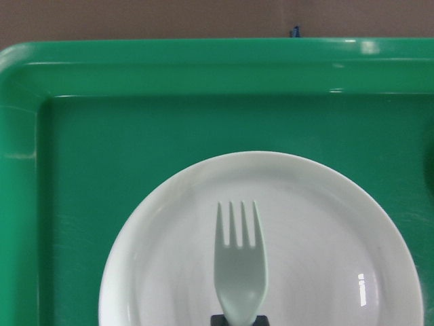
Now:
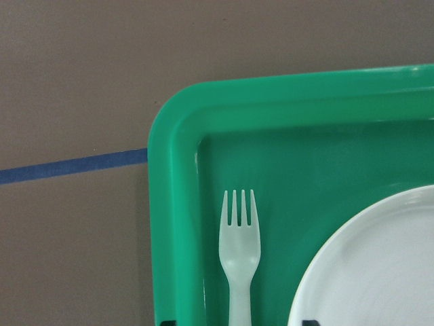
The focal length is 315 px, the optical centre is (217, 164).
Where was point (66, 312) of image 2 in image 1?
out of view
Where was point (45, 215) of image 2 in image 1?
out of view
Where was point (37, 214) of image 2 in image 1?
out of view
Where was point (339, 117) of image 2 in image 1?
[211, 92]
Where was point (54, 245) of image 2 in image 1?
out of view
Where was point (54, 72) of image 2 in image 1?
out of view
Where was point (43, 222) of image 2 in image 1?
out of view
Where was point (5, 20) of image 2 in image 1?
out of view
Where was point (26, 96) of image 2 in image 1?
out of view
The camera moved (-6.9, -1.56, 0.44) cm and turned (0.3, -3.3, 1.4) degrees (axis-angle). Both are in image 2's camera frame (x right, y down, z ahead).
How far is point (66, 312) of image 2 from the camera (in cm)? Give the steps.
Match in image 1: out of view, so can't triangulate
Depth ≈ 21.8 cm
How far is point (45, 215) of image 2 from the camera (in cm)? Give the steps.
Match in image 1: out of view, so can't triangulate
Depth ≈ 22.2 cm
